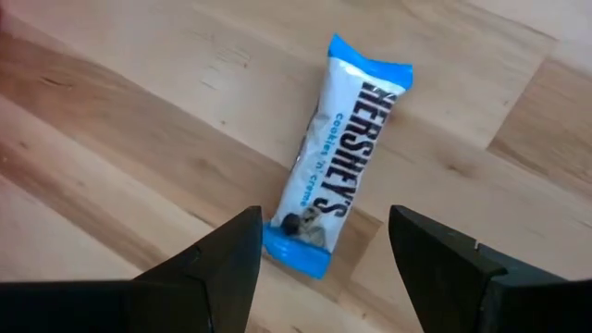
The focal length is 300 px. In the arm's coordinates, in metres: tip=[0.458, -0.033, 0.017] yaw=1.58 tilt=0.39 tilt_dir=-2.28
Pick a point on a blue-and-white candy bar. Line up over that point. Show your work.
Blue-and-white candy bar: pixel (344, 193)
Where the gripper would land: (335, 212)
Gap right in the image ≈ 0.004 m
Gap up in the image ≈ 0.008 m
Image right, in the arm's axes = (cos(yaw), sin(yaw)) = (cos(1.58), sin(1.58)) = (-0.009, 1.000)
Image up, in the arm's axes = (-sin(yaw), cos(yaw)) = (-1.000, -0.009)
Move = gap right × image right + gap up × image up = 0.004 × (-0.009, 1.000) + 0.008 × (-1.000, -0.009) = (-0.008, 0.004) m
New position = tip + move = (0.458, -0.033) + (-0.008, 0.004) = (0.450, -0.029) m
Distance to move = √((-0.008)² + 0.004²) = 0.009 m
Lined up before the move (within 0.02 m)? 0.009 < 0.02, so yes
